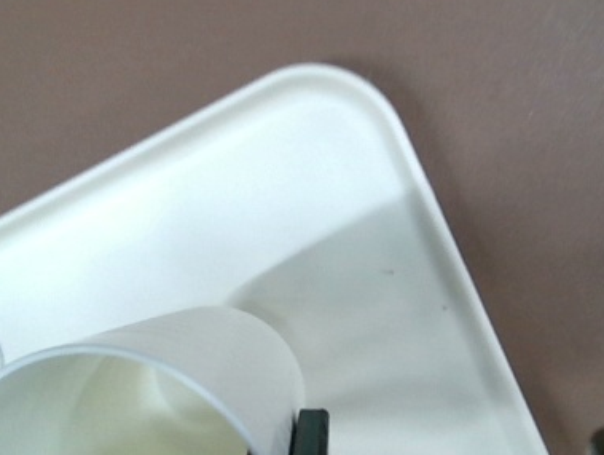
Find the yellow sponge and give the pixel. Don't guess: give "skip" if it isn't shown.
skip
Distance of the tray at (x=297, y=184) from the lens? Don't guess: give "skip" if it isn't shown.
21.2 centimeters
